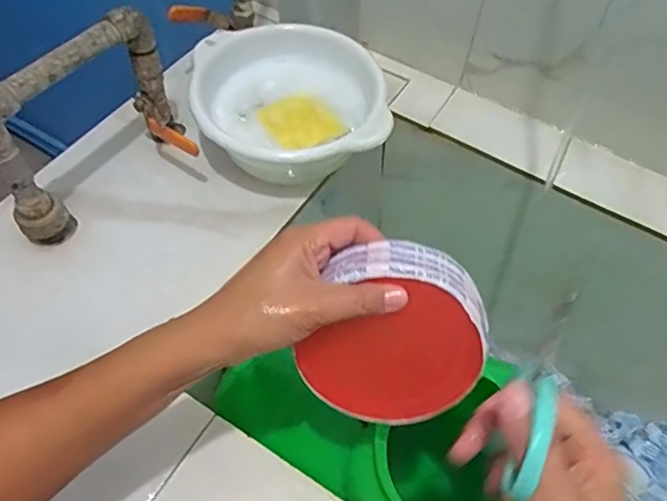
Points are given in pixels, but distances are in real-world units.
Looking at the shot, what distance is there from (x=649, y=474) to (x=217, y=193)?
68.8cm

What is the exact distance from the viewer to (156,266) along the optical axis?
594 mm

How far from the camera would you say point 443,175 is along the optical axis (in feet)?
2.405

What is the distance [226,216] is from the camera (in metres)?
0.597

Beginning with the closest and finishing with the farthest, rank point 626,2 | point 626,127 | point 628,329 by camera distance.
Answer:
point 626,2, point 626,127, point 628,329

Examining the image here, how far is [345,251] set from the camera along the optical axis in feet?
1.136

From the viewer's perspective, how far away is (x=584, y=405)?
32.53 inches

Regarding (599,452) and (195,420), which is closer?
(599,452)

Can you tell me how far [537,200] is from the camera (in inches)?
26.16

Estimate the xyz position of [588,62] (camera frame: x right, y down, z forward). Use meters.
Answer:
(0.276, -0.204, 0.610)

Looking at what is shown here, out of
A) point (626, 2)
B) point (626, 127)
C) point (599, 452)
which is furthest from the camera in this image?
point (626, 127)

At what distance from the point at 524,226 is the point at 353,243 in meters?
0.426

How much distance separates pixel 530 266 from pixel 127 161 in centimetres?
51.7

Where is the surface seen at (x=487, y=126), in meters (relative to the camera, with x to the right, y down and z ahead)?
(0.187, -0.150, 0.683)

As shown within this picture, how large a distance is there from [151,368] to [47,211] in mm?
301

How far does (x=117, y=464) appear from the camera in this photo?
0.460 metres

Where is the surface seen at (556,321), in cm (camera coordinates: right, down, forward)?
(30.7, 9.8, 77.4)

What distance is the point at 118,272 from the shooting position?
1.925ft

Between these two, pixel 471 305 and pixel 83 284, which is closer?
pixel 471 305

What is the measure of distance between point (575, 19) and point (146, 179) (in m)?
0.490

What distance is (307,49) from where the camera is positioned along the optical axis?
0.652m

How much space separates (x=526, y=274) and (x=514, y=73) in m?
0.259
